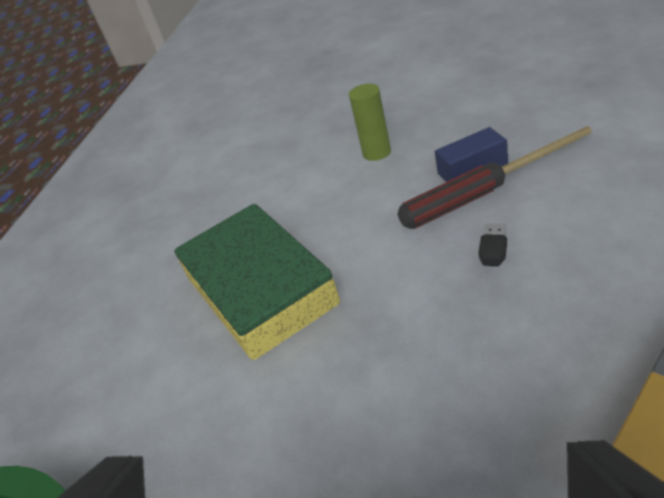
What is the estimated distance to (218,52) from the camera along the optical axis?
0.689 m

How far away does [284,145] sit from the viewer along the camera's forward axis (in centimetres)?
51.1

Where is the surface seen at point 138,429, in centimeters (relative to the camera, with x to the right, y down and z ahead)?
(-10.2, 9.5, 33.2)

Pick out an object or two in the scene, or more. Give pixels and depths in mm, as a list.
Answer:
- block (471,154): 409 mm
- screwdriver (471,186): 396 mm
- sponge (257,279): 356 mm
- USB stick (493,245): 360 mm
- cylinder (369,121): 444 mm

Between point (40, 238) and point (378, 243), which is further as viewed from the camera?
point (40, 238)

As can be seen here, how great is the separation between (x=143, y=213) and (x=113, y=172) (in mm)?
82

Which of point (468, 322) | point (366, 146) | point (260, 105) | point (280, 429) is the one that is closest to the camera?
point (280, 429)

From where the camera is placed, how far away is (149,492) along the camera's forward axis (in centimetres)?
30.3

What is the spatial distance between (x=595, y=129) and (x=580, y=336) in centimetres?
18.5

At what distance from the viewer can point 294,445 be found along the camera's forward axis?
0.996ft

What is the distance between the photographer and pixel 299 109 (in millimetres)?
551

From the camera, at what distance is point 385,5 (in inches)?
26.75

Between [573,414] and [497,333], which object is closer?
[573,414]

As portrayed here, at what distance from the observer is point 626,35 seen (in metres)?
0.518

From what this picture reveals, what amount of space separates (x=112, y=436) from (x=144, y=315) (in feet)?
0.282

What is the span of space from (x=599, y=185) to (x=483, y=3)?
312 millimetres

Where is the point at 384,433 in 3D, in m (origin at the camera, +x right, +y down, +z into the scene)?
(0.025, 0.087, 0.297)

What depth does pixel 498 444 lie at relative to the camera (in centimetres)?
28.0
